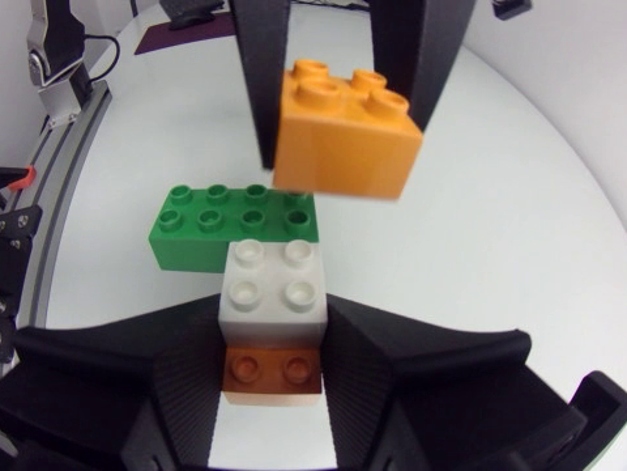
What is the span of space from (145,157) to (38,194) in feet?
0.451

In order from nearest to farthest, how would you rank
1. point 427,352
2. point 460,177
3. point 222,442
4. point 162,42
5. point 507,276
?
point 427,352 < point 222,442 < point 507,276 < point 460,177 < point 162,42

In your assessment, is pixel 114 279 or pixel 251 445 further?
pixel 114 279

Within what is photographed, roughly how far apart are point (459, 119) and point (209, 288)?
422 millimetres

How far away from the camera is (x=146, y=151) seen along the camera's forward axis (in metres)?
0.305

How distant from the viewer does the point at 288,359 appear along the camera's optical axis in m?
0.090

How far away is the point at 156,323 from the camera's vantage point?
0.058 metres

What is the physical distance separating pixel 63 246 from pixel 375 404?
31.7 centimetres

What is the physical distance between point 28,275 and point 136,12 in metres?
2.964

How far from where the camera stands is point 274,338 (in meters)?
0.089

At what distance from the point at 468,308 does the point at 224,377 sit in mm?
223

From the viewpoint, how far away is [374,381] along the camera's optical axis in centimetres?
5.0

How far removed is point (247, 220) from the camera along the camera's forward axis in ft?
0.364

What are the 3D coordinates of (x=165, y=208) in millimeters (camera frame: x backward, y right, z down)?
(-111, -61, -11)

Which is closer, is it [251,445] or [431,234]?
[251,445]

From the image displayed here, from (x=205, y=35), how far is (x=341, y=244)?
592 millimetres

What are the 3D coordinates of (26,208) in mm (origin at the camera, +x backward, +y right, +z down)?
(-190, -280, -22)

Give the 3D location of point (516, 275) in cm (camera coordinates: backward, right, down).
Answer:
(-25.6, 21.3, 4.3)

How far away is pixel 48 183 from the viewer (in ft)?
0.718

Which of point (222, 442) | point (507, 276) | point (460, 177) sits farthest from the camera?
point (460, 177)

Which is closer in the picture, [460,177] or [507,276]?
[507,276]

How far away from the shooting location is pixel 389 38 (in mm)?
79

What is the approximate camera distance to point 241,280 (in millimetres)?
87
